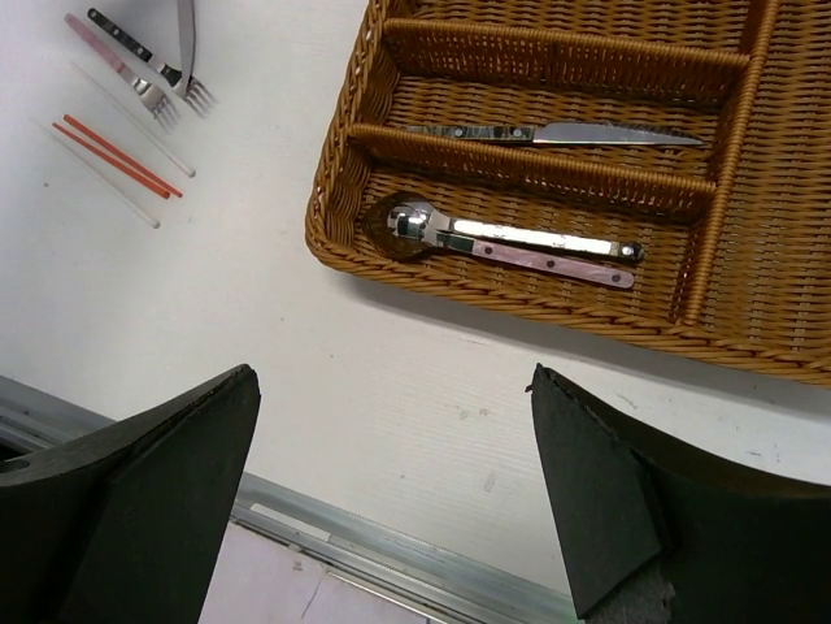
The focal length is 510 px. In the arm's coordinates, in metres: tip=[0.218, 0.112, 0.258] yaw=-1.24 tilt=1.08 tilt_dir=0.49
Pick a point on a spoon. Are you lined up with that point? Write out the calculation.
Spoon: pixel (405, 221)
Where the gripper would land if it went straight down: (502, 395)
Error right in the picture ≈ -0.069 m
Error up in the picture ≈ 0.134 m
Picture right, in the arm's axes = (cos(yaw), sin(yaw)) = (cos(-1.24), sin(-1.24)) = (0.325, -0.946)
Picture up, in the arm's axes = (-sin(yaw), cos(yaw)) = (0.946, 0.325)
Move = error right * picture right + error up * picture up = -0.069 * (0.325, -0.946) + 0.134 * (0.946, 0.325) = (0.104, 0.109) m
Target = tip + move = (0.218, 0.112) + (0.104, 0.109) = (0.322, 0.221) m
Distance to move = sqrt(0.104^2 + 0.109^2) = 0.151 m
Lined up (within 0.02 m)? 0.151 >= 0.02, so no
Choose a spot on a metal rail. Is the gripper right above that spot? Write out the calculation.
Metal rail: pixel (391, 553)
Where the gripper would land if it went straight down: (502, 395)
Error right in the picture ≈ -0.089 m
Error up in the picture ≈ -0.121 m
Picture right, in the arm's axes = (cos(yaw), sin(yaw)) = (cos(-1.24), sin(-1.24)) = (0.325, -0.946)
Picture up, in the arm's axes = (-sin(yaw), cos(yaw)) = (0.946, 0.325)
Move = error right * picture right + error up * picture up = -0.089 * (0.325, -0.946) + (-0.121) * (0.946, 0.325) = (-0.143, 0.045) m
Target = tip + move = (0.218, 0.112) + (-0.143, 0.045) = (0.075, 0.157) m
Distance to move = sqrt((-0.143)^2 + 0.045^2) = 0.150 m
Lined up (within 0.02 m)? 0.150 >= 0.02, so no
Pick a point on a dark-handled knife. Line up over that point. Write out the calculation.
Dark-handled knife: pixel (545, 134)
Where the gripper would land if it went straight down: (502, 395)
Error right in the picture ≈ 0.040 m
Error up in the picture ≈ 0.197 m
Picture right, in the arm's axes = (cos(yaw), sin(yaw)) = (cos(-1.24), sin(-1.24)) = (0.325, -0.946)
Picture up, in the arm's axes = (-sin(yaw), cos(yaw)) = (0.946, 0.325)
Move = error right * picture right + error up * picture up = 0.040 * (0.325, -0.946) + 0.197 * (0.946, 0.325) = (0.199, 0.026) m
Target = tip + move = (0.218, 0.112) + (0.199, 0.026) = (0.417, 0.138) m
Distance to move = sqrt(0.199^2 + 0.026^2) = 0.201 m
Lined up to begin with (within 0.02 m)? 0.201 >= 0.02, so no
